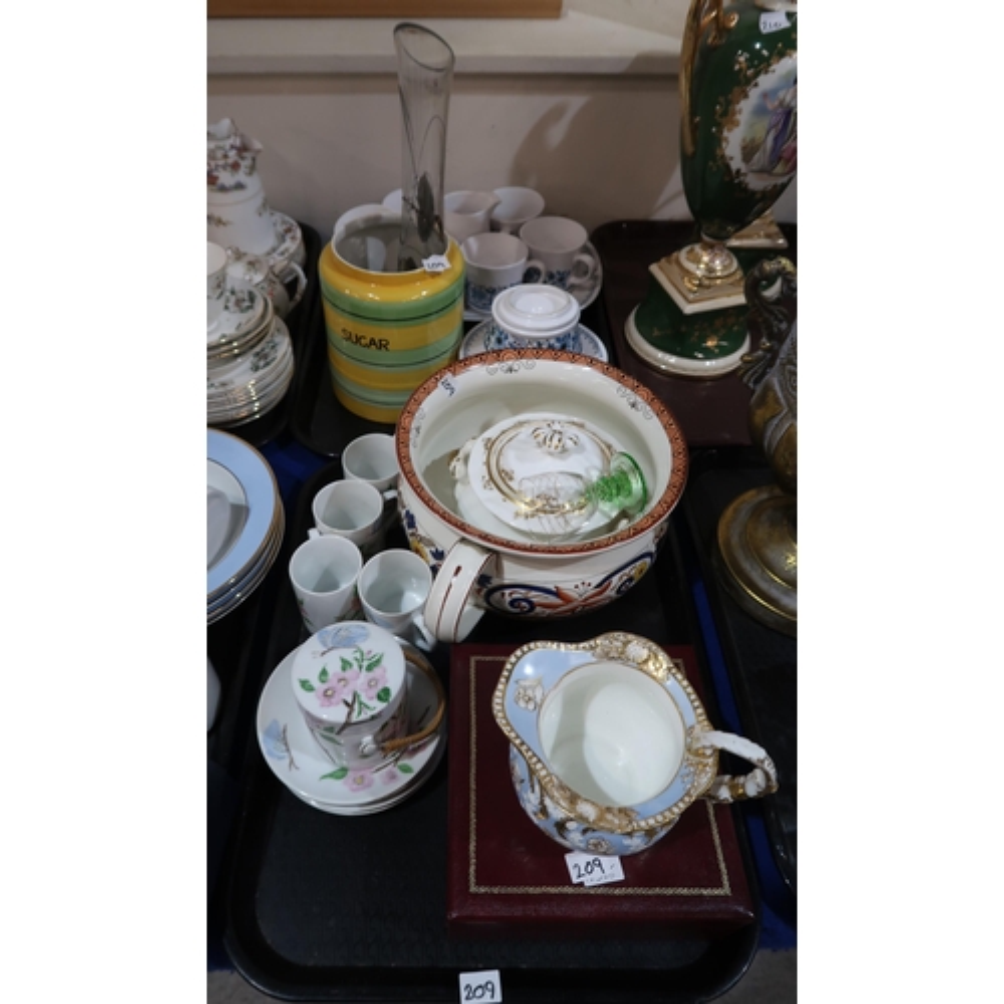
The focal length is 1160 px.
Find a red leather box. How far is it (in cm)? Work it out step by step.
Pixel: (539, 866)
Opposite edges: (450, 774), (731, 930)
Apparent size = √((731 − 450)² + (930 − 774)²) = 321 px
Actual size ≈ 19.6 cm
Distance from the camera = focal length × actual size / apparent size = 1160 × 19.6 / 321 = 70.8 cm
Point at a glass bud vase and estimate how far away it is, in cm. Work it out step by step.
Pixel: (422, 141)
Opposite edges: (418, 268), (422, 27)
Apparent size = √((422 − 418)² + (268 − 27)²) = 241 px
Actual size ≈ 19.5 cm
Distance from the camera = focal length × actual size / apparent size = 1160 × 19.5 / 241 = 93.9 cm
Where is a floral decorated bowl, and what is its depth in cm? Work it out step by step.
Pixel: (507, 559)
Opposite edges: (426, 621), (617, 370)
Apparent size = √((617 − 426)² + (621 − 370)²) = 315 px
Actual size ≈ 22.2 cm
Distance from the camera = focal length × actual size / apparent size = 1160 × 22.2 / 315 = 81.8 cm
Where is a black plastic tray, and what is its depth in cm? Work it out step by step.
Pixel: (398, 860)
Opposite edges: (229, 872), (743, 844)
Apparent size = √((743 − 229)² + (872 − 844)²) = 515 px
Actual size ≈ 33.7 cm
Distance from the camera = focal length × actual size / apparent size = 1160 × 33.7 / 515 = 75.9 cm
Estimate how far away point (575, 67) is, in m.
1.11
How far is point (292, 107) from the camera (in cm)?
114.7
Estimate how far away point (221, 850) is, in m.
0.78
